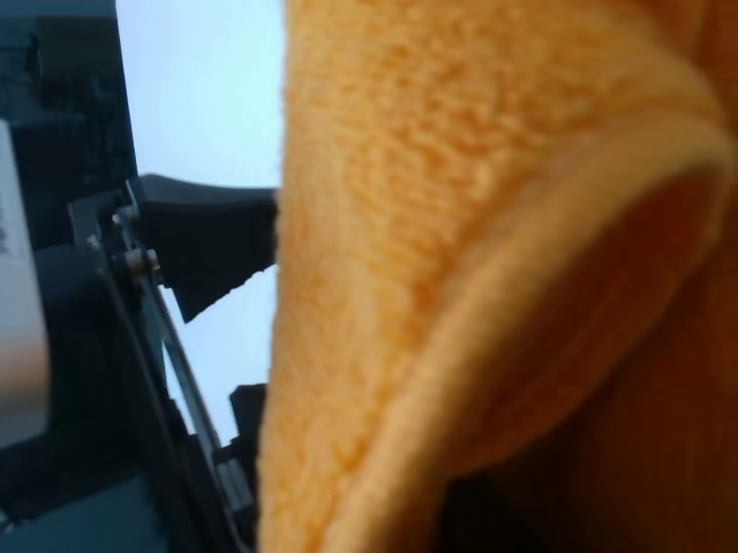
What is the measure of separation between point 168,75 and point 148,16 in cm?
3.6

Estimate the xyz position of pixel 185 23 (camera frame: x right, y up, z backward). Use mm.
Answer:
(-88, 121, -334)

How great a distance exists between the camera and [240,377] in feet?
1.30

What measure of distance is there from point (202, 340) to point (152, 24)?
0.19m

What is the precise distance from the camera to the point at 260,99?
0.28 metres

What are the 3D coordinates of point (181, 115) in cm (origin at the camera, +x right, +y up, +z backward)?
(-10.0, 8.7, -37.3)

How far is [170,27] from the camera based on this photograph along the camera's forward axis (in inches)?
13.91

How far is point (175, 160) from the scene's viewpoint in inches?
15.83

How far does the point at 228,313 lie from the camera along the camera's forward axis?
39.0 centimetres

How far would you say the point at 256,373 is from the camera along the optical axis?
36.8 centimetres

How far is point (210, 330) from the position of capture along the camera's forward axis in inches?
16.86

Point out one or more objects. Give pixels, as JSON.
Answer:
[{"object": "terry cloth", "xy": [484, 230]}]

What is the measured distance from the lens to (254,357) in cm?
36.7
